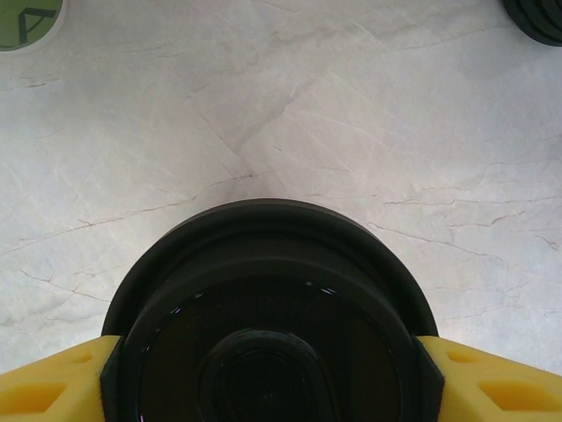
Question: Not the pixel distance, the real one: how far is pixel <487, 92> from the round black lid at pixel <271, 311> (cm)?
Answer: The vector from pixel <487, 92> to the round black lid at pixel <271, 311> has a length of 24.9 centimeters.

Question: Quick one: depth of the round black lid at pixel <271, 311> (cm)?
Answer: The round black lid at pixel <271, 311> lies at roughly 8.2 centimeters from the camera.

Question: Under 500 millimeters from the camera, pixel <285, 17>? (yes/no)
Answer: Yes.

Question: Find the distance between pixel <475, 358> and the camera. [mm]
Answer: The range from the camera to pixel <475, 358> is 78 millimeters.

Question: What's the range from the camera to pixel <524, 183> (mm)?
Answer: Seen from the camera, pixel <524, 183> lies at a depth of 273 millimeters.

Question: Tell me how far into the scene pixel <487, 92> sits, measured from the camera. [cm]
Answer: Relative to the camera, pixel <487, 92> sits at a depth of 26.1 centimeters.

